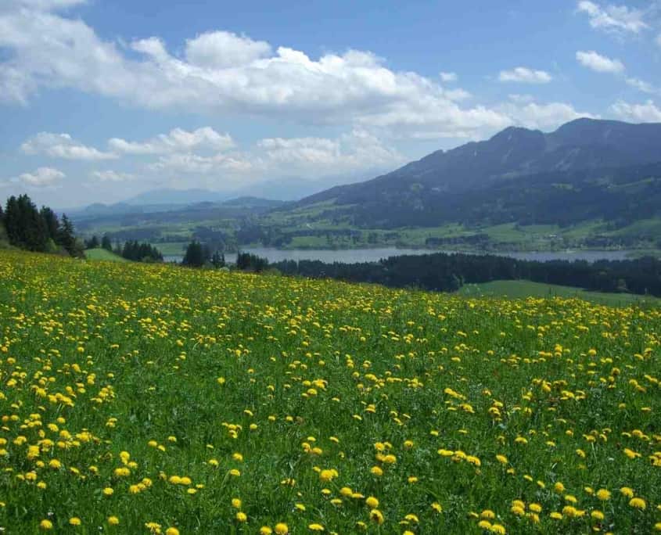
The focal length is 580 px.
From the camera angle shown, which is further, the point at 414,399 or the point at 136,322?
the point at 136,322

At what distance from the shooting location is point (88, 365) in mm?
8945

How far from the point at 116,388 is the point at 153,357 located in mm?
1584

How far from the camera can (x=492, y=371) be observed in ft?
30.8

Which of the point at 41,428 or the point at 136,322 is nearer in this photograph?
the point at 41,428

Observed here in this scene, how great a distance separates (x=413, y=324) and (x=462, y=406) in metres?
4.80

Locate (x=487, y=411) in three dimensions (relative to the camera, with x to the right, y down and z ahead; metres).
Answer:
(2.09, 1.91, 7.66)

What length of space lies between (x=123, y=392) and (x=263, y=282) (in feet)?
39.7

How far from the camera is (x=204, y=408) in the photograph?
757 cm

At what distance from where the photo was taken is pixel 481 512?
520cm

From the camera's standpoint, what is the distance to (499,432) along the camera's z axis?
279 inches

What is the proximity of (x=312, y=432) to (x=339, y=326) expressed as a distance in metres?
5.19

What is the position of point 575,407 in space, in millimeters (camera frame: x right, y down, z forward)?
(3410, 1944, 8023)

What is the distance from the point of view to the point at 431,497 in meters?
5.51

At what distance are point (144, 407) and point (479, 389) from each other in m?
4.74

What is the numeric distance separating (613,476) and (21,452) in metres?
5.98

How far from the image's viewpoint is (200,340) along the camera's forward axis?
10578 millimetres

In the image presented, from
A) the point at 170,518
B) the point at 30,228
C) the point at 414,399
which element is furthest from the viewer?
the point at 30,228

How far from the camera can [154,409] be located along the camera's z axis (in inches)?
298

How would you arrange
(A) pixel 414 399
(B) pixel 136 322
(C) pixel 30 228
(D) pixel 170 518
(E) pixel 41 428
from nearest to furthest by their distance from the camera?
1. (D) pixel 170 518
2. (E) pixel 41 428
3. (A) pixel 414 399
4. (B) pixel 136 322
5. (C) pixel 30 228

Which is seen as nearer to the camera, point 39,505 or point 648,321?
point 39,505

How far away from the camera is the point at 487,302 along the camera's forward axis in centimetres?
1619

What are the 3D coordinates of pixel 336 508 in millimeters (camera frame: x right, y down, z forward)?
(55, 2127, 5094)
